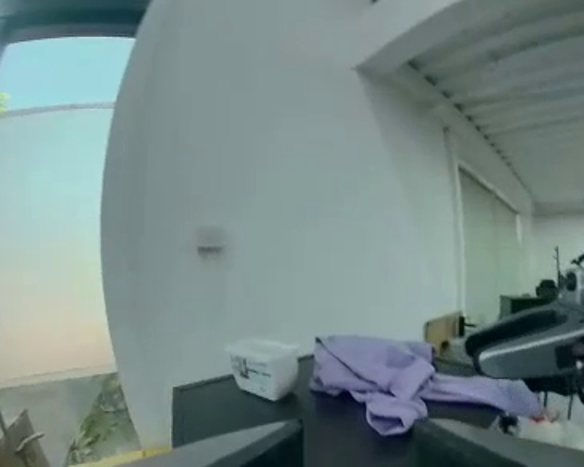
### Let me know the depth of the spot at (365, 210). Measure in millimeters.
1308 millimeters.

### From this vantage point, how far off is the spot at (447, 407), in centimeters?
26.4 centimeters.

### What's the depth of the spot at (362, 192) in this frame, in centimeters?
131.8 centimeters.

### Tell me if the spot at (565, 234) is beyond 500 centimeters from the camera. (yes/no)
No.

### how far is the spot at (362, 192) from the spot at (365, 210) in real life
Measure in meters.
0.099 meters.

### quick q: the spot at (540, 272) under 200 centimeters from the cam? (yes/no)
No.

